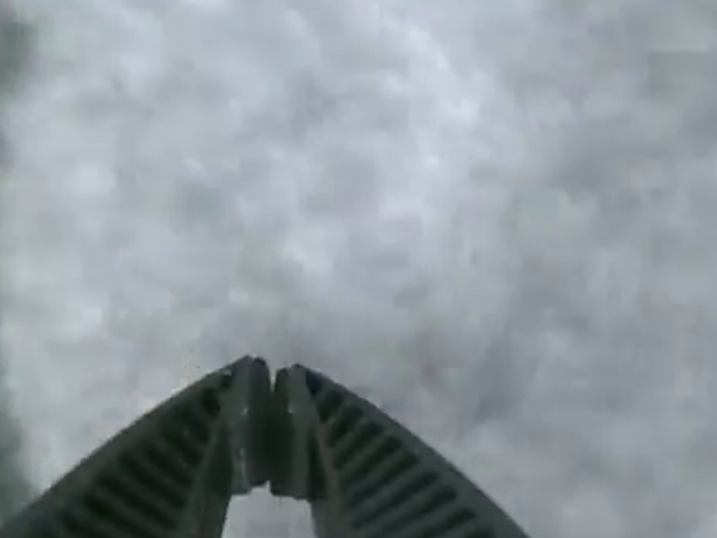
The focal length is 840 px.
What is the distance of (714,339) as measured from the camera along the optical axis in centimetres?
15.1

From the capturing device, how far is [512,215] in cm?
13.5

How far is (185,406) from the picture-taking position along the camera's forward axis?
0.378 ft

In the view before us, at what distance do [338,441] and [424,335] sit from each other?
0.098 feet

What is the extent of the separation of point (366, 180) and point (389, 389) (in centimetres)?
3.5

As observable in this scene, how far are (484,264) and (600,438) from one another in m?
0.04

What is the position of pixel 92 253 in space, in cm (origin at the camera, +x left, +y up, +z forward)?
(3.8, 0.2, 12.0)

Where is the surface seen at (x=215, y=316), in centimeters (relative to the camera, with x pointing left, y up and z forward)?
(2.2, -0.7, 12.7)

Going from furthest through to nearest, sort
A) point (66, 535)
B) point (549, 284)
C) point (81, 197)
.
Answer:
point (549, 284) > point (81, 197) > point (66, 535)

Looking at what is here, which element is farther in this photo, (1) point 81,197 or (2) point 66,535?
(1) point 81,197

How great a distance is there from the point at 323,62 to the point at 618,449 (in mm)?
86

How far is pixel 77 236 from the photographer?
11.9 centimetres

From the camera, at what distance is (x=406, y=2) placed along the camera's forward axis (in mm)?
122

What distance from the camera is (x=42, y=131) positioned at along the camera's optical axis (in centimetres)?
11.4

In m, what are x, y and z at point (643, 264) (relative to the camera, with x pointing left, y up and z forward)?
(-0.048, 0.001, 0.143)

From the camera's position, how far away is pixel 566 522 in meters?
0.15

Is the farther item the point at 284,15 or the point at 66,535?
the point at 284,15

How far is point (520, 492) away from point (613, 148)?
61 millimetres

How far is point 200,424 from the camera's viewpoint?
0.11 meters

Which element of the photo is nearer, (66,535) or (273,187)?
(66,535)

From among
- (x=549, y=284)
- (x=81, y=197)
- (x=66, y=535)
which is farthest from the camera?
(x=549, y=284)

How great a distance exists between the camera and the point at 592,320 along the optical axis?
0.14 metres

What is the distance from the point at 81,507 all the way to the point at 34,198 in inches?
1.74
